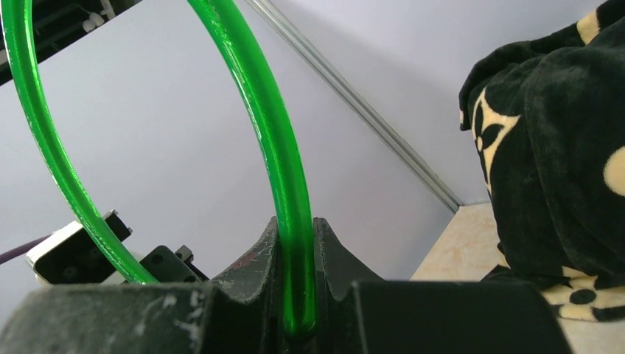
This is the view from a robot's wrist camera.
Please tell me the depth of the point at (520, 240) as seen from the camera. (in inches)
about 16.5 inches
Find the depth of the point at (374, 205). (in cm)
about 82.4 centimetres
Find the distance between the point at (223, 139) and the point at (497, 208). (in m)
about 0.546 metres
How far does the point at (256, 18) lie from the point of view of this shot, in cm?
about 81.2 centimetres
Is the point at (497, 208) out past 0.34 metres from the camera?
yes
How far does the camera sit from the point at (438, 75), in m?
about 0.639 metres
